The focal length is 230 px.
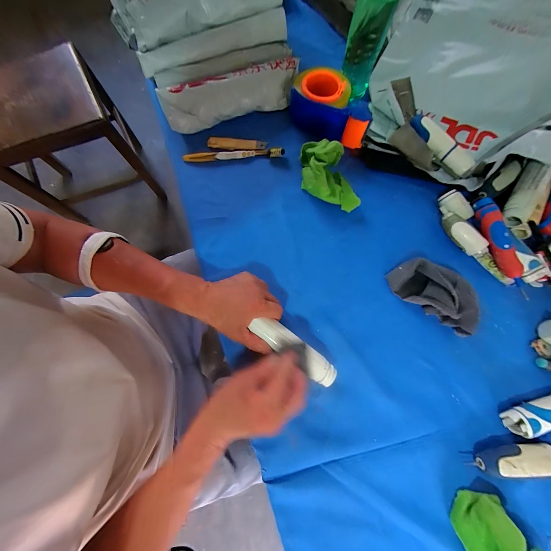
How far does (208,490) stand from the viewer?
38.8 cm

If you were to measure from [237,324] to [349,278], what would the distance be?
191mm

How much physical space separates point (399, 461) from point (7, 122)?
1305 mm

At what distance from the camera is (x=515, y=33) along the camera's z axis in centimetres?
44.1

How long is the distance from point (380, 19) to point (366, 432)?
61.1cm

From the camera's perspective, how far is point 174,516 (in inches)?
9.58

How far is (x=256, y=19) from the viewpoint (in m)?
0.425

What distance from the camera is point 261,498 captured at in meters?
0.798

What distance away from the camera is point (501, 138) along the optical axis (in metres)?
0.418

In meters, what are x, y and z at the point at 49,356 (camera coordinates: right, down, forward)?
(-0.242, 0.087, 0.250)

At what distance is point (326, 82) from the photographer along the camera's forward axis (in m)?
0.419

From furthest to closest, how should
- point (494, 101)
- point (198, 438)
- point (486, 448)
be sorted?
point (494, 101), point (486, 448), point (198, 438)

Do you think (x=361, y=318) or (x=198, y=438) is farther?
(x=361, y=318)

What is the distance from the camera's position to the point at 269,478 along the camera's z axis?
0.303 m

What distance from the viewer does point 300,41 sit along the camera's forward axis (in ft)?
1.711

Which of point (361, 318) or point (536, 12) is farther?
point (536, 12)

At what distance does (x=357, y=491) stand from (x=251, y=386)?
0.201 meters

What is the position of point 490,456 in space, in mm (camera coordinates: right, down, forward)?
(276, 233, 300)

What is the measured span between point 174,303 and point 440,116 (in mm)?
564

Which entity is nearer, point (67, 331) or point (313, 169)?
point (67, 331)

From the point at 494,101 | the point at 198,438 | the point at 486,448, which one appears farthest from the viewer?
the point at 494,101

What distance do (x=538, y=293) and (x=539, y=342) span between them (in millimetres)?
82

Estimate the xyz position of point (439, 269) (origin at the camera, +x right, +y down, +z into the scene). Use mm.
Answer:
(244, -8, 349)
